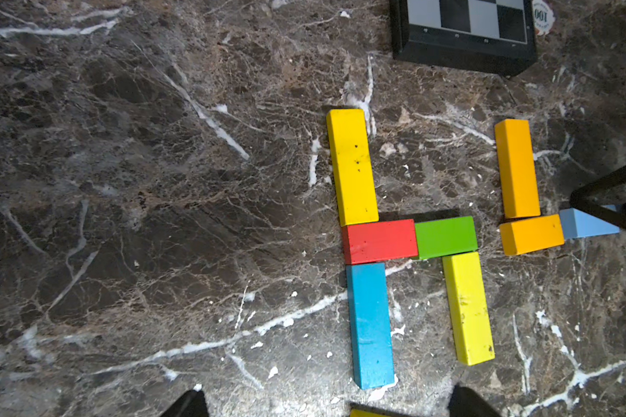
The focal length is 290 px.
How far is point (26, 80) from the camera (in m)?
0.197
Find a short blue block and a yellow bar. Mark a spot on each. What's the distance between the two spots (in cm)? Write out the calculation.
Short blue block: at (366, 275), depth ≈ 22.9 cm
Yellow bar: at (346, 120), depth ≈ 23.8 cm
Difference across the image ≈ 11.9 cm
Depth difference = 23.8 - 22.9 = 0.9 cm
Distance = √(difference across the image² + depth difference²) = √(11.9² + 0.9²) = 11.9 cm
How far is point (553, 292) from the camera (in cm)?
29.2
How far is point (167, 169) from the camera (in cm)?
21.4
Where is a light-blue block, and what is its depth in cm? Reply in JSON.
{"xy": [581, 225], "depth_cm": 28.7}
